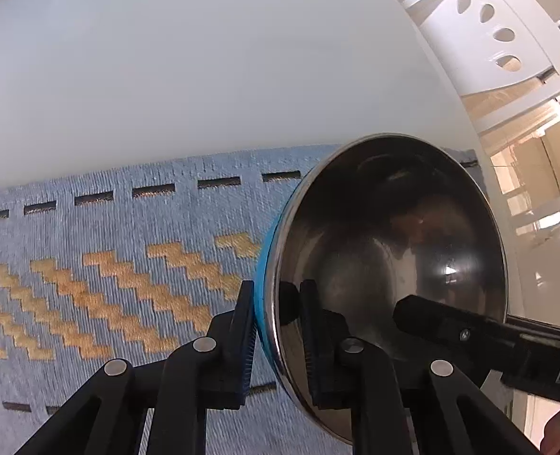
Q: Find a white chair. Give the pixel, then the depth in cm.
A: column 494, row 30, 35.1 centimeters
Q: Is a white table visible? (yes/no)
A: yes
